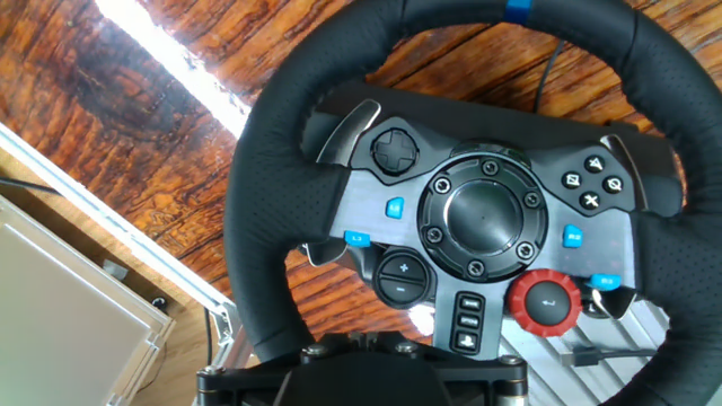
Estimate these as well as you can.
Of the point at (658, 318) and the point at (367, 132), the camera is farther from the point at (658, 318).
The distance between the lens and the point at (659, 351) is 0.263 metres.
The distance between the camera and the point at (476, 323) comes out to 0.268 metres.
